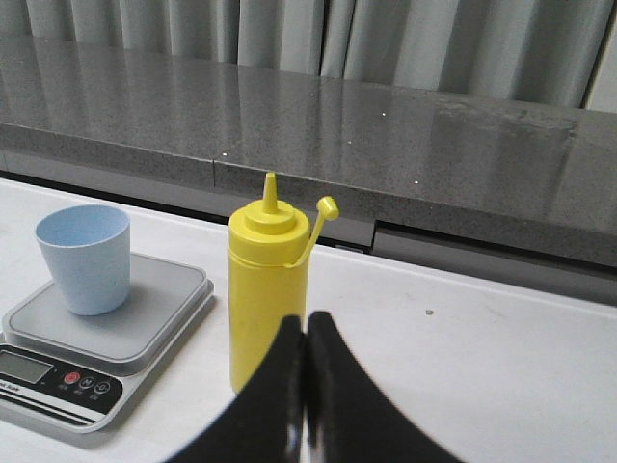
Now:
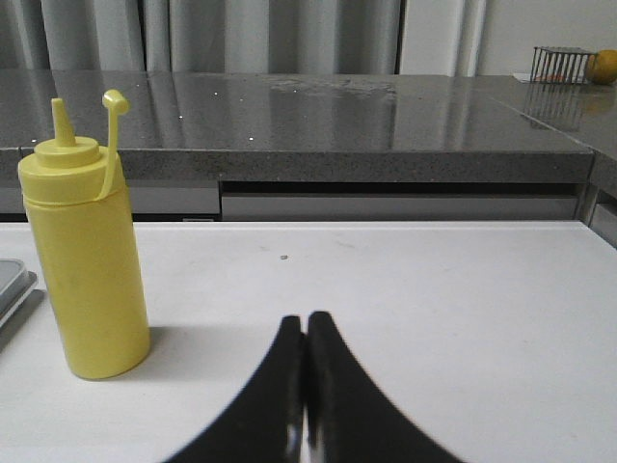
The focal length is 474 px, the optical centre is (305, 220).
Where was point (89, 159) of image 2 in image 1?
[286, 227]
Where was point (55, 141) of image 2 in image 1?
[261, 206]
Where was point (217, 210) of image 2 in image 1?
[369, 243]
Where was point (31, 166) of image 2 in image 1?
[239, 227]
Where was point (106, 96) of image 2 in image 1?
[320, 202]
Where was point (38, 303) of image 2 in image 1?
[211, 308]
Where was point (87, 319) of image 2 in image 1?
[256, 356]
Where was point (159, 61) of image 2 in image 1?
[334, 65]
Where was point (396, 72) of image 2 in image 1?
[582, 105]
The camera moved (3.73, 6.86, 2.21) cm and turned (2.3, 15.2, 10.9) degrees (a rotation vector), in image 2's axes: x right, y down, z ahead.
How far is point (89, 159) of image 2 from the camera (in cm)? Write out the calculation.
Match in image 1: (286, 227)
Lens distortion: small
Without the rotation = (286, 227) rotated by (-2.3, -15.2, -10.9) degrees = (160, 263)
Parallax in y = 263 − 159 = 104 px
Pixels from centre = 263 − 220 = 43 px
Depth = (focal length × move down − pixels from centre × move ahead) ÷ parallax = (474 × 6.86 − 43 × 2.21) ÷ 104 = (3251.64 − 95.03) ÷ 104 = 3156.61 ÷ 104 = 30.4 cm
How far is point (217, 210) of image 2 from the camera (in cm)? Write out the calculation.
Match in image 1: (369, 243)
Lens distortion: small
Without the rotation = (369, 243) rotated by (-2.3, -15.2, -10.9) degrees = (248, 262)
Parallax in y = 262 − 210 = 52 px
Pixels from centre = 262 − 220 = 42 px
Depth = (focal length × move down − pixels from centre × move ahead) ÷ parallax = (474 × 6.86 − 42 × 2.21) ÷ 52 = (3251.64 − 92.82) ÷ 52 = 3158.82 ÷ 52 = 60.7 cm
